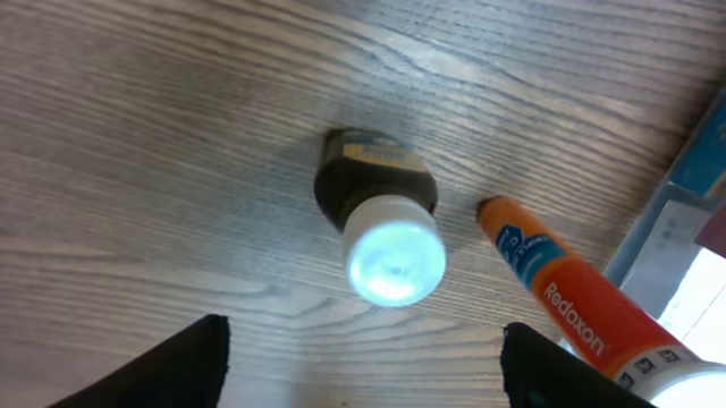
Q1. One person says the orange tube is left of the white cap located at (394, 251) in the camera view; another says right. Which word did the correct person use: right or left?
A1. right

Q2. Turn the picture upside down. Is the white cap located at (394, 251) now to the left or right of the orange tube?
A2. right

